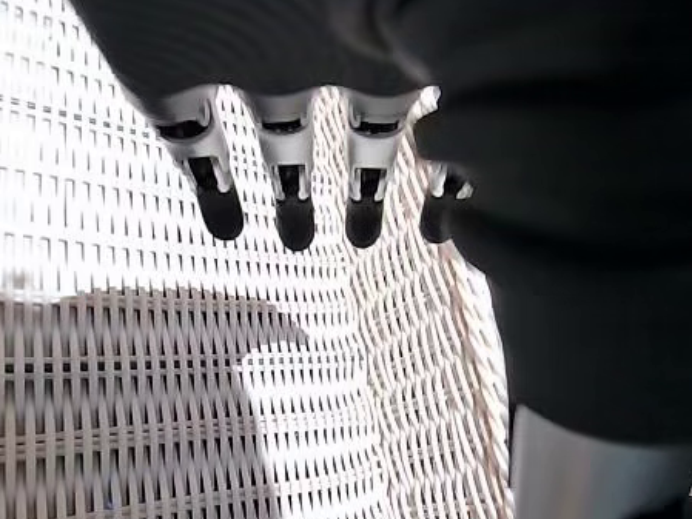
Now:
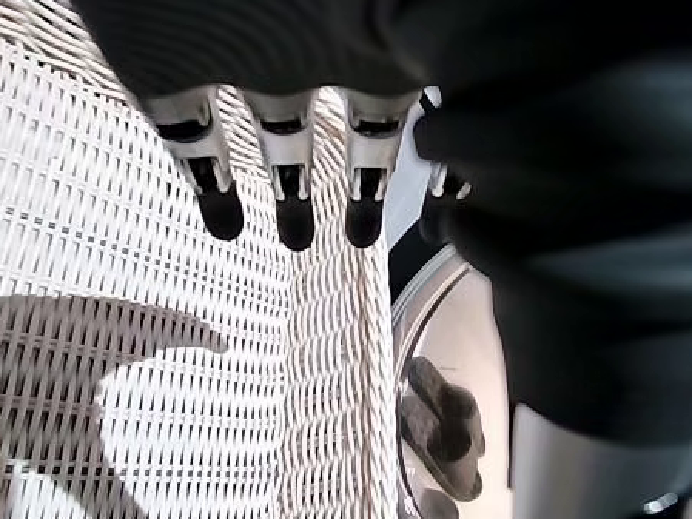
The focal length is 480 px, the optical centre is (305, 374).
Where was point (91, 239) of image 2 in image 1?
[108, 124]
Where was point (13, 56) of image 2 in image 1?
out of view
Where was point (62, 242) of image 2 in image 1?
[78, 129]
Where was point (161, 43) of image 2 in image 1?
on the gripper
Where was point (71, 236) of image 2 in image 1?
[86, 122]
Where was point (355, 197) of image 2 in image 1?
on the gripper
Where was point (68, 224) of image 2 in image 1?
[79, 109]
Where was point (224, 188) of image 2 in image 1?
on the gripper
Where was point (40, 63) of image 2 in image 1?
out of view
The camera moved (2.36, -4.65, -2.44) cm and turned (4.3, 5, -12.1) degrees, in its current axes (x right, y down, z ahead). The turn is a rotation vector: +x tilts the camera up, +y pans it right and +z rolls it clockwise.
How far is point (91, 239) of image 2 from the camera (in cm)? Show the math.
Match in image 1: (108, 124)
Lens distortion: small
Corrected for the turn = (108, 124) rotated by (-4.3, -5, 12.1) degrees = (120, 121)
Parallax in y = 121 - 239 = -118 px
Pixels from centre = 121 - 374 = -253 px
Depth = (focal length * move down - pixels from centre * move ahead) / parallax = (480 * (-4.65) - (-253) * (-2.44)) / (-118) = (-2232 - 617.32) / (-118) = -2849.32 / (-118) = 24.1 cm
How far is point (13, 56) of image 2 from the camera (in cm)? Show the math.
Match in image 1: out of view, so can't triangulate
Depth by eye: about 23.3 cm
